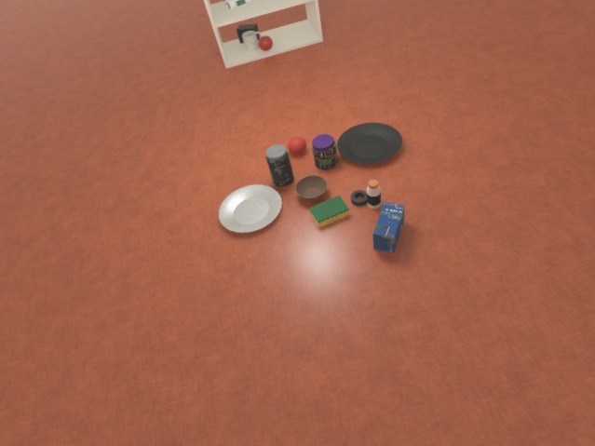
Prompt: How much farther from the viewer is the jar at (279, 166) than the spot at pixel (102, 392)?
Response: Around 314 mm, I think.

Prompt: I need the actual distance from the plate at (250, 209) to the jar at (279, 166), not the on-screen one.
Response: Somewhere around 183 mm.

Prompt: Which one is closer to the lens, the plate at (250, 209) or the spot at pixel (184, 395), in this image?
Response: The spot at pixel (184, 395).

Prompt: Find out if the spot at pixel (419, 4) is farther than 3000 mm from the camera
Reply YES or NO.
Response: NO.

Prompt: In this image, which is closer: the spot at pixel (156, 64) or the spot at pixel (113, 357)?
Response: the spot at pixel (113, 357)

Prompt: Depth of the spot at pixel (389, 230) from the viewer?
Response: 1167 mm from the camera.

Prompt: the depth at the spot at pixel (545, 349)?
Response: Depth: 953 mm.

